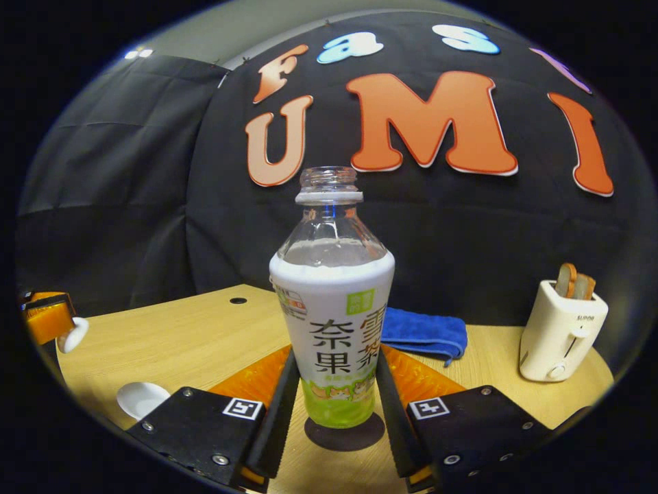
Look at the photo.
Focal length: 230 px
what's the real distance the spot at (501, 289) to the spot at (385, 197)
Options: 390 mm | 146 mm | 238 mm | 89 mm
390 mm
Tell me the distance from the viewpoint to the spot at (501, 289).
Options: 409 mm | 205 mm | 816 mm | 1627 mm
409 mm
Does the spot at (218, 203) lie farther from the camera than the spot at (385, 197)?
Options: Yes | No
Yes
does the camera sit more than 300 mm from the spot at (505, 265)
Options: Yes | No
Yes
How far does the spot at (448, 230) sit from the spot at (248, 279)?
Options: 355 mm | 663 mm | 190 mm | 1237 mm
663 mm
